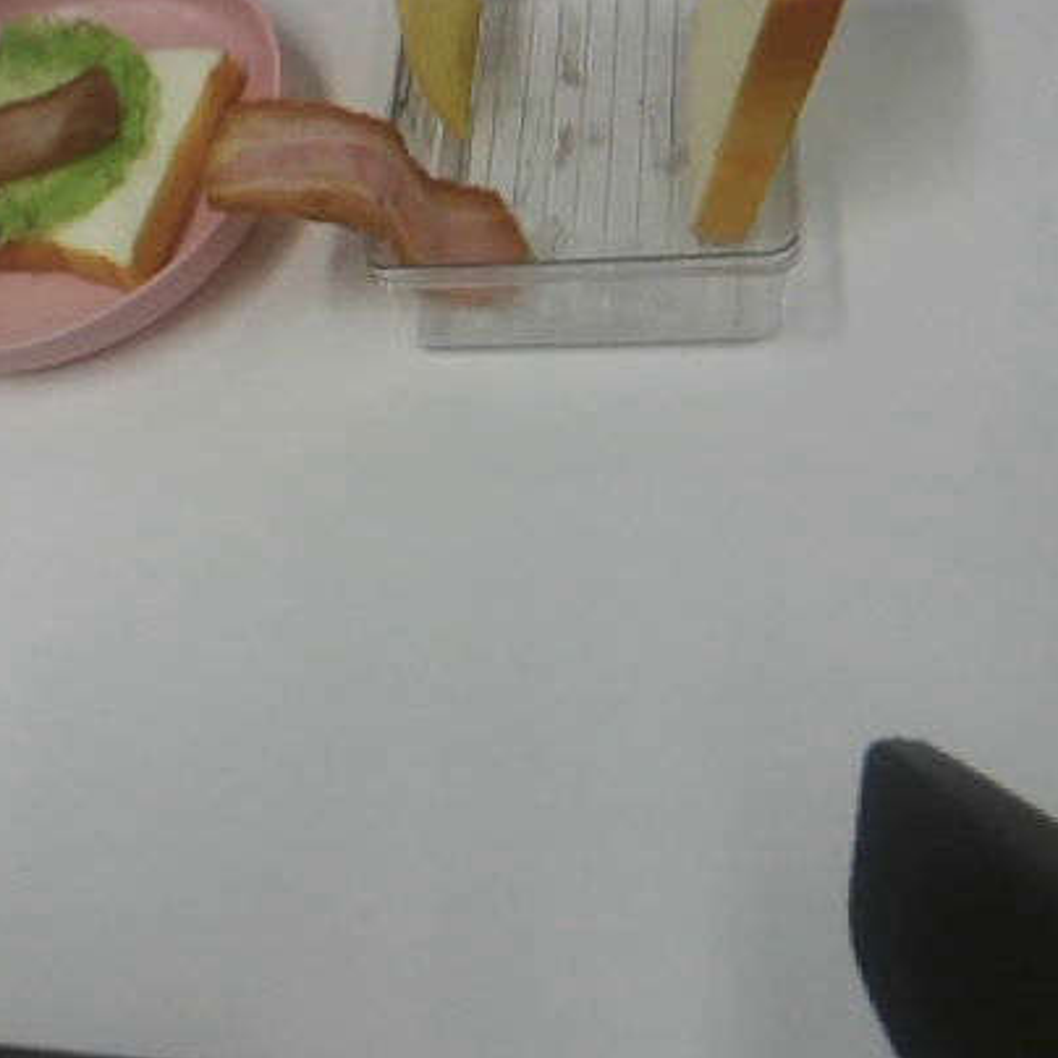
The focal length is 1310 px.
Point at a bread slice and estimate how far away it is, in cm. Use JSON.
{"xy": [116, 244], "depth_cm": 46.5}
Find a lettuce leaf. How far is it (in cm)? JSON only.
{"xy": [40, 53], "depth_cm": 51.3}
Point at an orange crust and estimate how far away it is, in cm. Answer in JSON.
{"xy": [24, 255], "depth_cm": 48.3}
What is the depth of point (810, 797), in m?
0.345
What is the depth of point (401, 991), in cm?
34.4
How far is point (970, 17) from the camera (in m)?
0.460
